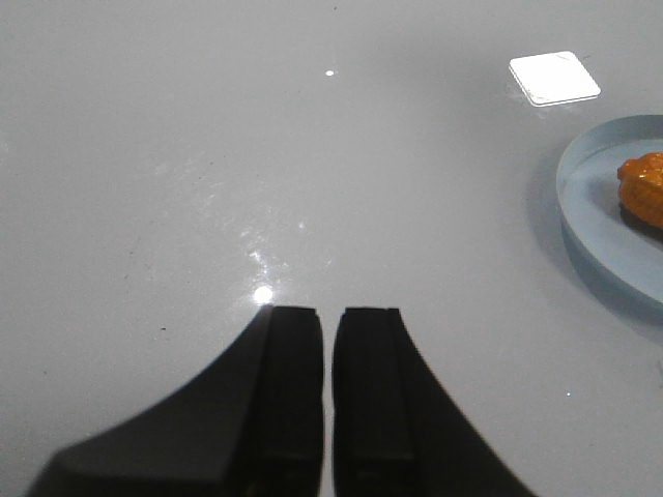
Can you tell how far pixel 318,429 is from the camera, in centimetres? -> That's 7.8 cm.
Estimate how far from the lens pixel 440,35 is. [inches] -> About 20.4 in.
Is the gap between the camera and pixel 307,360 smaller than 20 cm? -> Yes
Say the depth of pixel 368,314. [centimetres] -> It's 11.2 cm away.
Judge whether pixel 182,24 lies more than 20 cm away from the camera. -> Yes
